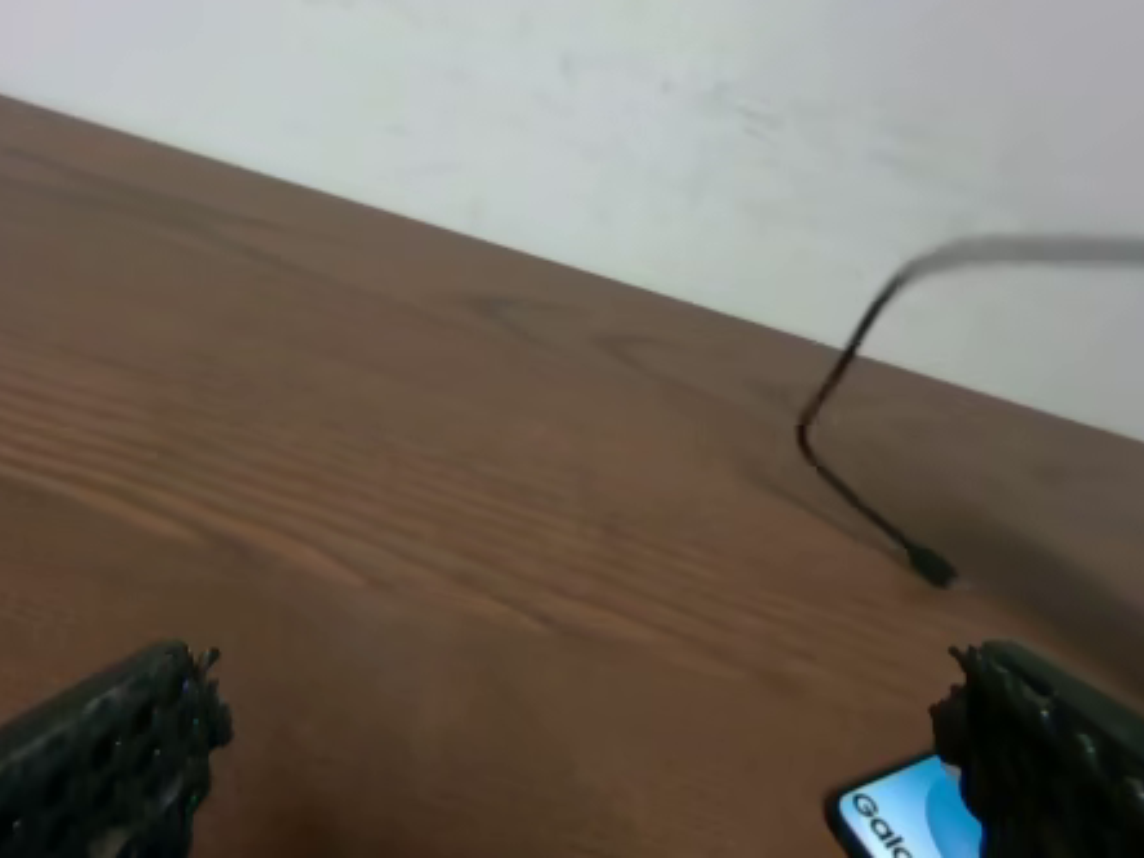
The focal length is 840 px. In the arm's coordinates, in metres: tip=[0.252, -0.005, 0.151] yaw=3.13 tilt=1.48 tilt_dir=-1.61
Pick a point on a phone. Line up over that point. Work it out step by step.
Phone: pixel (897, 818)
Going straight down, the gripper lands: below the picture
Offset right in the picture ≈ 0.167 m
Offset up in the picture ≈ 0.106 m
Picture right, in the arm's axes = (cos(yaw), sin(yaw)) = (cos(3.13), sin(3.13)) = (-1.000, 0.012)
Picture up, in the arm's axes = (-sin(yaw), cos(yaw)) = (-0.012, -1.000)
Move = offset right * picture right + offset up * picture up = 0.167 * (-1.000, 0.012) + 0.106 * (-0.012, -1.000) = (-0.168, -0.104) m
Target = tip + move = (0.252, -0.005) + (-0.168, -0.104) = (0.084, -0.109) m
Distance to move = sqrt((-0.168)^2 + (-0.104)^2) = 0.198 m
Lined up already (within 0.02 m)? 0.198 >= 0.02, so no
